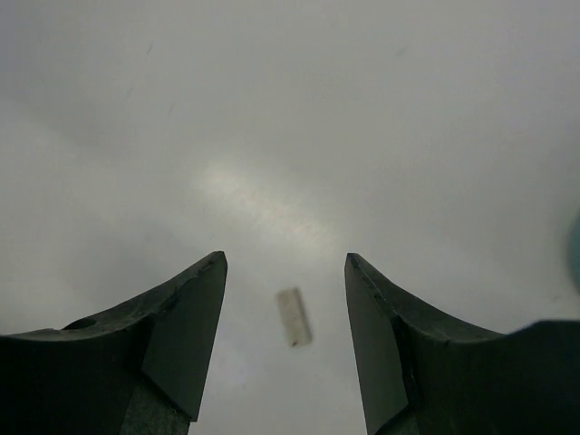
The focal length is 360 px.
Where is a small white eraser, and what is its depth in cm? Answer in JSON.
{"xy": [291, 307], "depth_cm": 35.1}
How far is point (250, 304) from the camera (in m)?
0.363
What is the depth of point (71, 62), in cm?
45.4
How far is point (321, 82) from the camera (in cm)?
38.2
